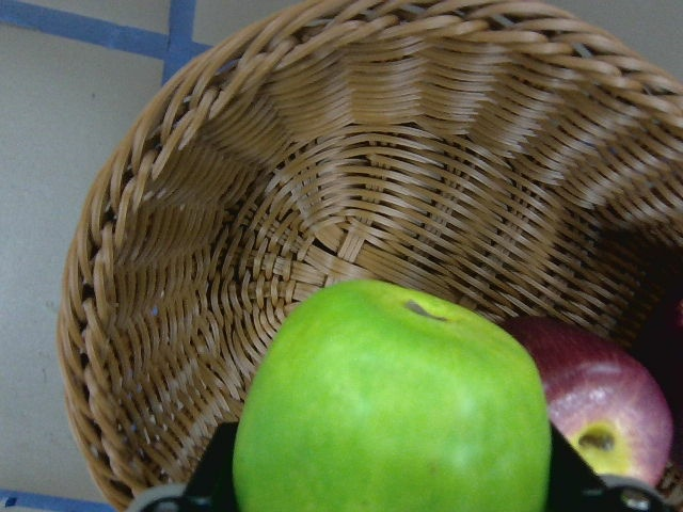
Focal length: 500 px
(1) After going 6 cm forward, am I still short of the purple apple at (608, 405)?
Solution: no
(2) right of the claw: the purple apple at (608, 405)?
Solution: yes
